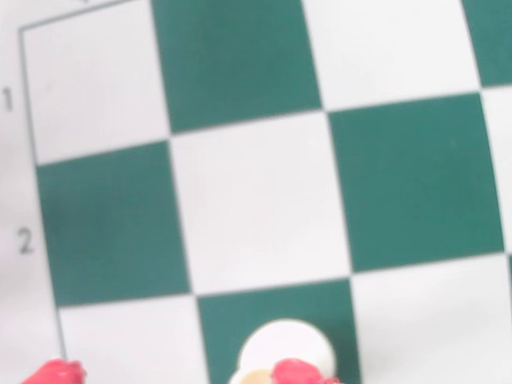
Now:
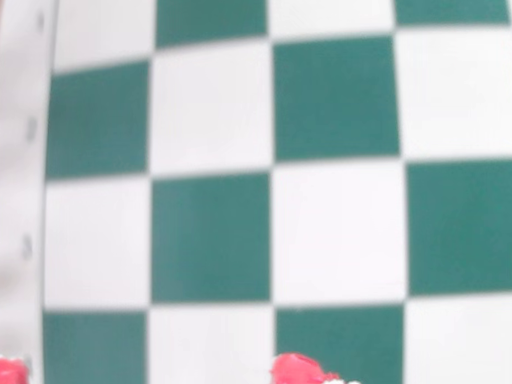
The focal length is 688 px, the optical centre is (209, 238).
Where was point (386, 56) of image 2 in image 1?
[474, 121]
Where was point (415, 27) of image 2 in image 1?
[505, 85]
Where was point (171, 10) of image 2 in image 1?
[185, 77]
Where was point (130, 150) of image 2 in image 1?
[163, 262]
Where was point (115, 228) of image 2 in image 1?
[157, 361]
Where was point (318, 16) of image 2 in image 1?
[385, 71]
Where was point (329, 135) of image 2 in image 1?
[413, 232]
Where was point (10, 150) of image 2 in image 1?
[2, 266]
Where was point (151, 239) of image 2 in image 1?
[204, 371]
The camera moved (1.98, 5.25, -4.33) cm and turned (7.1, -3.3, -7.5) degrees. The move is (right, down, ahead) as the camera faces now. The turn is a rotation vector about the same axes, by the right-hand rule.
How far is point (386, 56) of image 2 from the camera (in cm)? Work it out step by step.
In image 1: (474, 121)
Lens distortion: too large to triangulate
Depth: about 18.5 cm
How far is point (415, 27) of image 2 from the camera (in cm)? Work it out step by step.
In image 1: (505, 85)
Lens distortion: too large to triangulate
Depth: about 18.4 cm
